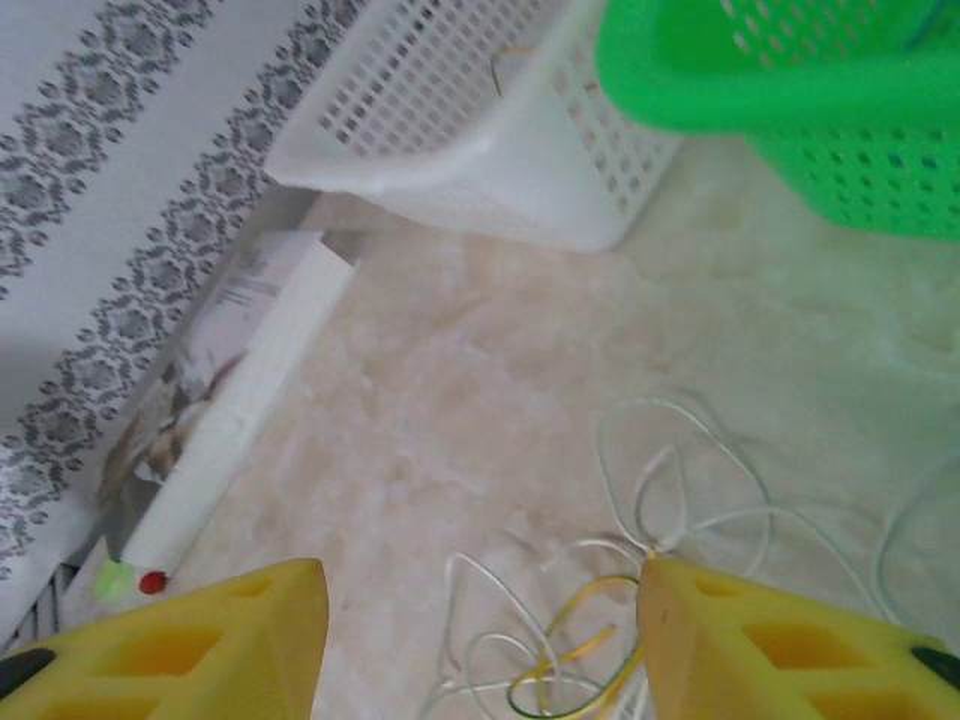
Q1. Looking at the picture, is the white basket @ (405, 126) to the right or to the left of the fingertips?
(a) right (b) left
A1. (b)

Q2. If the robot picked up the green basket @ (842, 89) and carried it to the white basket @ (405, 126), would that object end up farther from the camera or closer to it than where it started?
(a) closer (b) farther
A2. (b)

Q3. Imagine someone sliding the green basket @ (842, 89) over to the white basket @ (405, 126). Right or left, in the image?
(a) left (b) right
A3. (a)

